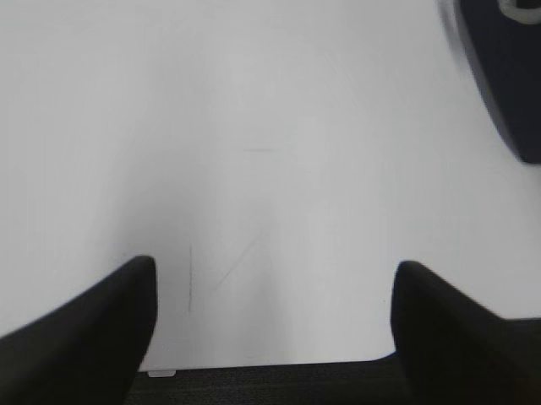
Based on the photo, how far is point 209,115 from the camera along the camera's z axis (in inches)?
14.13

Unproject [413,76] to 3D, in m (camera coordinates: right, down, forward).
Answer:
(0.131, -0.103, 0.382)

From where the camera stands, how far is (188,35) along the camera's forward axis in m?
0.393

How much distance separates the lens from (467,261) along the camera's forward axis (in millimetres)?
314

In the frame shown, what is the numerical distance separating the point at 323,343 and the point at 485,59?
296 millimetres

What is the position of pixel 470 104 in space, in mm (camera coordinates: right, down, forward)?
(178, -75, 373)

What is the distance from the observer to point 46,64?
374 mm

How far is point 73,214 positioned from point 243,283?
0.140 metres

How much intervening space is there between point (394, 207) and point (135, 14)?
0.298 meters

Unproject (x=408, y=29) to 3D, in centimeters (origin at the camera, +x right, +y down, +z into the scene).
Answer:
(13.3, -15.4, 40.4)

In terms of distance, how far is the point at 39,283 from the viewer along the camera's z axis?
0.979ft

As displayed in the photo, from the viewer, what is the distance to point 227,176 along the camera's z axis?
336 mm

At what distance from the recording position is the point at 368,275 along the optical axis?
307 millimetres

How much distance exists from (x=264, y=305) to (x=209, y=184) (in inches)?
4.08

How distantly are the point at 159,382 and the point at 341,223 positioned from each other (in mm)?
170

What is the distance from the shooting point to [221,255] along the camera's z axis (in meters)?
0.311

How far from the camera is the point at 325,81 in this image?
377 mm

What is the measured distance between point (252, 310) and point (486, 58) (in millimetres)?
310
